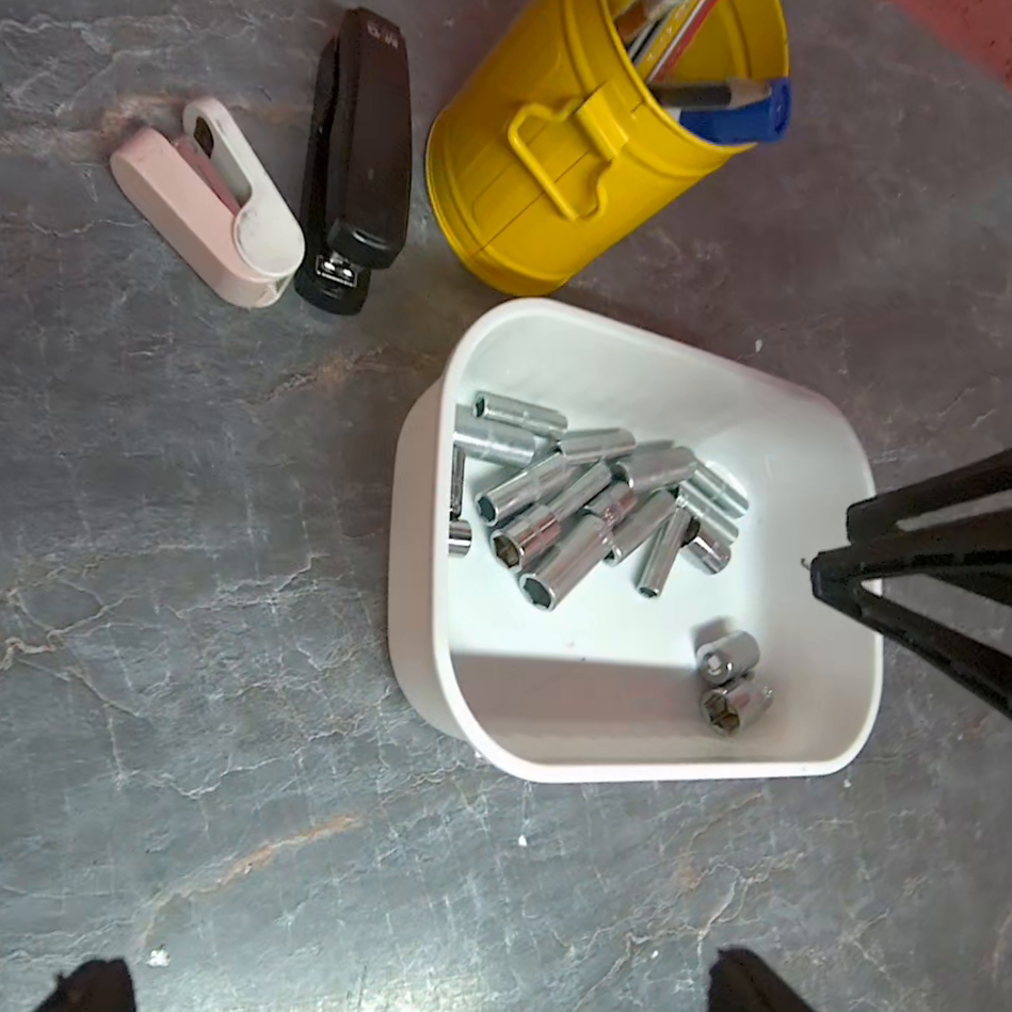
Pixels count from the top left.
Query: If the yellow cup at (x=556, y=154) and the black stapler at (x=356, y=158) traded places, would the black stapler at (x=356, y=158) then be on the right or left of the yellow cup in the photo?
Result: right
Query: If the image were wrongly displayed as its mirror image, which way would one look from the yellow cup to find the black stapler at (x=356, y=158), right or left?
Result: right
Query: In photo terms, if a rope tied to the small pink stapler at (x=201, y=185) is pulled leftwards, does the small pink stapler at (x=201, y=185) move toward the centre or away from the centre?
Result: away from the centre
Query: Measuring sideways from the small pink stapler at (x=201, y=185), which edge of the frame, right or left, could a ruler reach in the shortest distance?
Result: left
